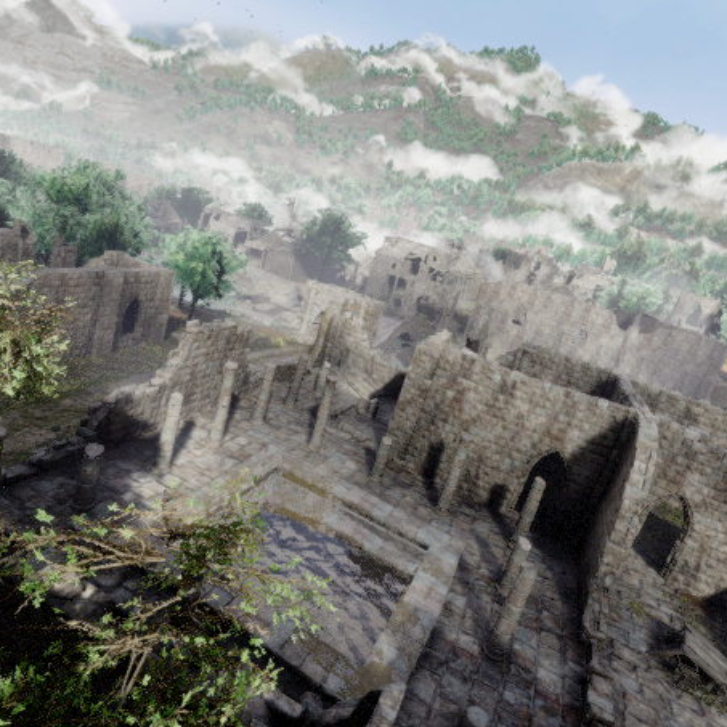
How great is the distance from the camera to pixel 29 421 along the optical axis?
25185 millimetres

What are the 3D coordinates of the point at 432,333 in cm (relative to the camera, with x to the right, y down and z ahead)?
(1012, -457, 7497)

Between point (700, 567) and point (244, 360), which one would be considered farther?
point (244, 360)

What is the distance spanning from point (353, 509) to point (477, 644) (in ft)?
23.7

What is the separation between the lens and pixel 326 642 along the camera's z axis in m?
15.8

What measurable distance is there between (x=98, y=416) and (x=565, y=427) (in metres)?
20.3

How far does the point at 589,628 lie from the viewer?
18371mm

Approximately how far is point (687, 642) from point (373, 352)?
2416 centimetres

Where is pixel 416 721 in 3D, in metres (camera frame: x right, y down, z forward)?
(1.39, 9.30, 14.02)

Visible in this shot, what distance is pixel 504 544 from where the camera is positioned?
76.0ft

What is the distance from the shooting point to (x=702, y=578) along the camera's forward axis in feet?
76.0

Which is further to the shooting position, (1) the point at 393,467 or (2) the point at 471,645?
(1) the point at 393,467

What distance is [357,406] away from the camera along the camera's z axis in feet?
107

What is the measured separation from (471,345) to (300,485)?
1994 centimetres

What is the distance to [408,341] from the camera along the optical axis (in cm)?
6822

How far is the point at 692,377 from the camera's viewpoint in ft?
207

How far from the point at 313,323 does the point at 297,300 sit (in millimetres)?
29621

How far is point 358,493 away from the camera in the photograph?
75.5 feet

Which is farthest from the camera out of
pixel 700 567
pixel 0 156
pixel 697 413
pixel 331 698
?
pixel 0 156

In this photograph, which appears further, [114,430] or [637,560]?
[637,560]

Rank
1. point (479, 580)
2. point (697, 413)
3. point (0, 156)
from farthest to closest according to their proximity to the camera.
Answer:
point (0, 156), point (697, 413), point (479, 580)

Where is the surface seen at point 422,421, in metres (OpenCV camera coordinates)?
(3.08, 2.94, 26.83)

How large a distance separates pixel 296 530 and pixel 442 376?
34.2 ft
